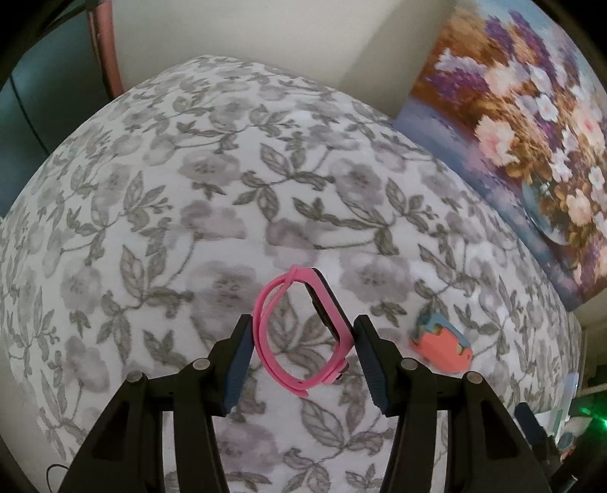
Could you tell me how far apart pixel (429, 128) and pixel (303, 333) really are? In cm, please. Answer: 34.3
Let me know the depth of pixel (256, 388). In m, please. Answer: 0.158
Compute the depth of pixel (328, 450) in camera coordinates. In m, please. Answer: 0.144
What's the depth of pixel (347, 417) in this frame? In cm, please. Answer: 15.7
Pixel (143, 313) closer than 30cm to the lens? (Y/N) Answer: Y
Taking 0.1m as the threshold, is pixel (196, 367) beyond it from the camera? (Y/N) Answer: N
